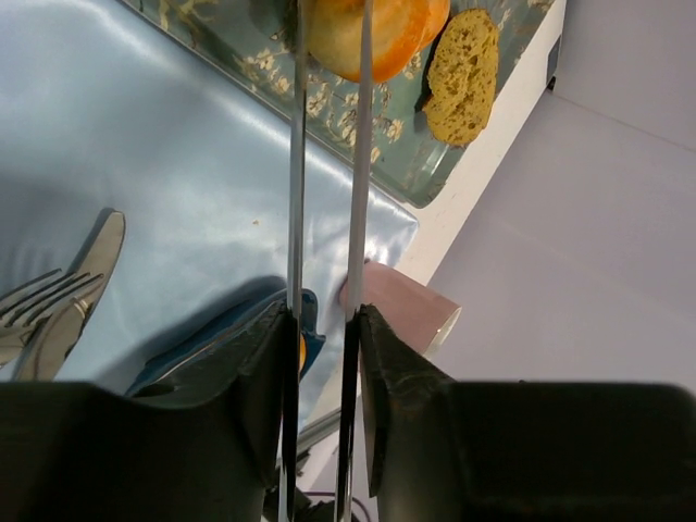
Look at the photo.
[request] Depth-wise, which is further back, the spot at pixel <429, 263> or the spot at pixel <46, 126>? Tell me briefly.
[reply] That would be the spot at pixel <429, 263>.
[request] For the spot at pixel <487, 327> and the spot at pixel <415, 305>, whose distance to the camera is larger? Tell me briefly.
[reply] The spot at pixel <487, 327>, it's more distant.
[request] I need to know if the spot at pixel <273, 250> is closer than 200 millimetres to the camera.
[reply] No.
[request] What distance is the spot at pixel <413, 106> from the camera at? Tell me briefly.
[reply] It's about 355 millimetres away.
